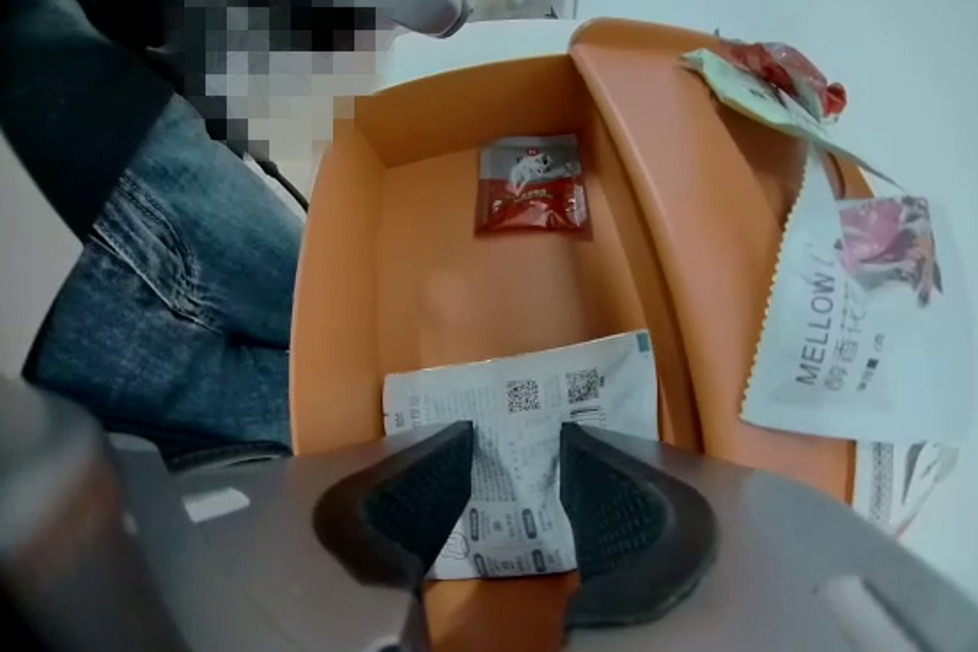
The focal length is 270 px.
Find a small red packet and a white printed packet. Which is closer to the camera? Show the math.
Small red packet: pixel (534, 186), depth ≈ 14.1 cm
White printed packet: pixel (518, 395), depth ≈ 10.8 cm
Comparison: 10.8 < 14.1
Closer: white printed packet
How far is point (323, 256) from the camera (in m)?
0.093
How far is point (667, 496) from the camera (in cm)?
4.5
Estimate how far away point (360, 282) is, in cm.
12.0
